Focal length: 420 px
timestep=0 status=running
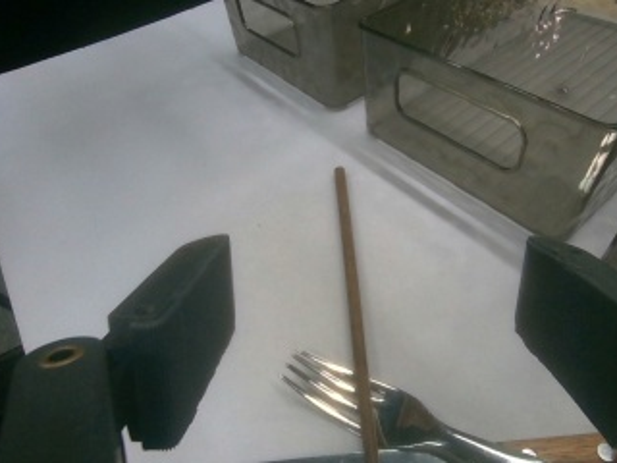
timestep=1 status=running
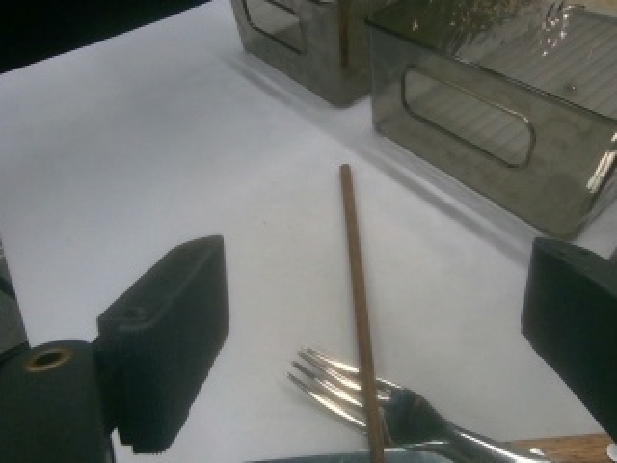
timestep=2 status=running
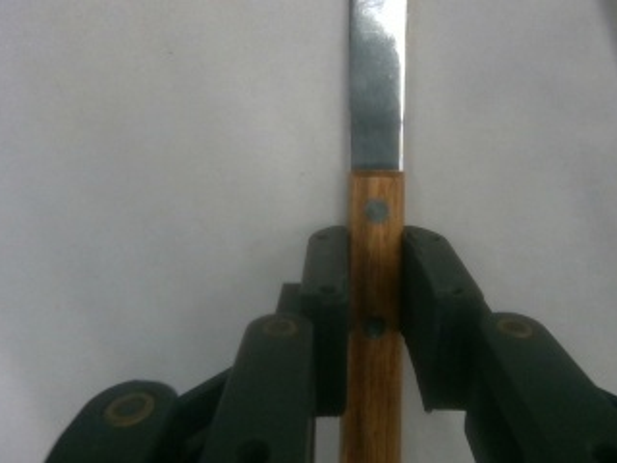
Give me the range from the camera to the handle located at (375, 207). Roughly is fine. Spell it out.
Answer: nine centimetres
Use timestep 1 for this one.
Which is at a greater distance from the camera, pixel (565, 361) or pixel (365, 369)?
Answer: pixel (365, 369)
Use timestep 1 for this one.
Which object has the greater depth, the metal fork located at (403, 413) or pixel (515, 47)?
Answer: pixel (515, 47)
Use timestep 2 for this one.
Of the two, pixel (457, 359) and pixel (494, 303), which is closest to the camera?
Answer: pixel (457, 359)
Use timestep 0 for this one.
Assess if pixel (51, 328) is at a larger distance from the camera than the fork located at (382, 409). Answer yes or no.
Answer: yes
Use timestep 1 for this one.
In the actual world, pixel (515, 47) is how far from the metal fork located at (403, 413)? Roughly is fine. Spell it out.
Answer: thirty-one centimetres
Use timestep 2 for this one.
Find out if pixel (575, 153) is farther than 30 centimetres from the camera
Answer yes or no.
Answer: no
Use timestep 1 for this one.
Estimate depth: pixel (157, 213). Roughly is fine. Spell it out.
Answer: twenty-seven centimetres
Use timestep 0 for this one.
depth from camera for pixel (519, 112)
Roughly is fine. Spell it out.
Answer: eighteen centimetres
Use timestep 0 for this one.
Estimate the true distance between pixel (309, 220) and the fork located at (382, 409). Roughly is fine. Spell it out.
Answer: twelve centimetres
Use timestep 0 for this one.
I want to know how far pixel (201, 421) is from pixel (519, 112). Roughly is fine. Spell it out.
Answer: nineteen centimetres
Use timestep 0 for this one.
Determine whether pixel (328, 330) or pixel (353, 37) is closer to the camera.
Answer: pixel (328, 330)
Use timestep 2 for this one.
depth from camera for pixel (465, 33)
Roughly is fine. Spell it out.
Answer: ten centimetres
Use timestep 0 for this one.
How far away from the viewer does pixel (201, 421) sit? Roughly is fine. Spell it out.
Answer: eighteen centimetres
